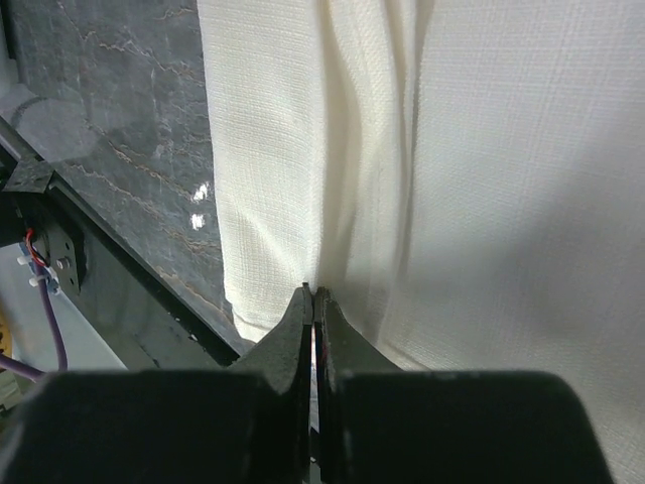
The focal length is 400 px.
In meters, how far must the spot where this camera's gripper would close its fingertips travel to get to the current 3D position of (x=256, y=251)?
0.034

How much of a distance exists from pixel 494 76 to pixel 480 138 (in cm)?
1.6

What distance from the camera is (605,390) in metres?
0.107

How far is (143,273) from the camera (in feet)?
0.870

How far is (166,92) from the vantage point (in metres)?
0.180

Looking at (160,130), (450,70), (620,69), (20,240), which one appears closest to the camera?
(620,69)

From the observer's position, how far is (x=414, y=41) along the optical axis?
0.347ft

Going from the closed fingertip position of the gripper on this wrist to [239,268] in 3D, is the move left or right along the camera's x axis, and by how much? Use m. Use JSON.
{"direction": "left", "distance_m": 0.034}

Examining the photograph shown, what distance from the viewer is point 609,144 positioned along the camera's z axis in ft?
0.288

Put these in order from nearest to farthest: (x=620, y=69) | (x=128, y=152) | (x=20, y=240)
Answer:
(x=620, y=69)
(x=128, y=152)
(x=20, y=240)

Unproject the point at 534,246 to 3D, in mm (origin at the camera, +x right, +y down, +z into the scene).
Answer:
(57, 1, 105)

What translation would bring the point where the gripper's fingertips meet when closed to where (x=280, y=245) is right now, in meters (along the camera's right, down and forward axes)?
(-0.014, -0.020, 0.008)

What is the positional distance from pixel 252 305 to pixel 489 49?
130 millimetres

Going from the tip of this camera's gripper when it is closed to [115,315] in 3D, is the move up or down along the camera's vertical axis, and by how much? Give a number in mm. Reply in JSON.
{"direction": "down", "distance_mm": 37}

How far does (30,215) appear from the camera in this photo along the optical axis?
1.087 feet

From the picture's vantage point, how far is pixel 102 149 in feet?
0.781

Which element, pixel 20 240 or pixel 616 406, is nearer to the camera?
pixel 616 406

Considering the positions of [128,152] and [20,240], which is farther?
[20,240]

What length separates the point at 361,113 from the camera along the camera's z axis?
0.123 m

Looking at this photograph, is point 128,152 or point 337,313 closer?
point 337,313

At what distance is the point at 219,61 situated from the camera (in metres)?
0.148

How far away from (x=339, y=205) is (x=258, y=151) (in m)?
0.039

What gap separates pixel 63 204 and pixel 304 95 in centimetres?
26.5

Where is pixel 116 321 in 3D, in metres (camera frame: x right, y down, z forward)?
(-0.166, 0.063, 0.318)

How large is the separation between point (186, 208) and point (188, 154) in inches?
1.19

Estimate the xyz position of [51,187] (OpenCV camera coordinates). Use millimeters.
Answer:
(-215, -45, 312)

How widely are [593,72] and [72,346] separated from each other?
512mm
